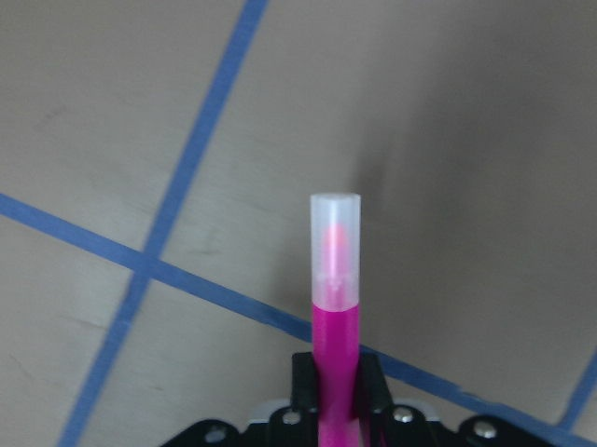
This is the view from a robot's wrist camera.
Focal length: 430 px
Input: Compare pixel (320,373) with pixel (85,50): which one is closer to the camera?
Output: pixel (320,373)
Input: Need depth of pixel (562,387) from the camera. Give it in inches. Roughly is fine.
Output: 9
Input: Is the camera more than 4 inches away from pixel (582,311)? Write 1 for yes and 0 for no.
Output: 1
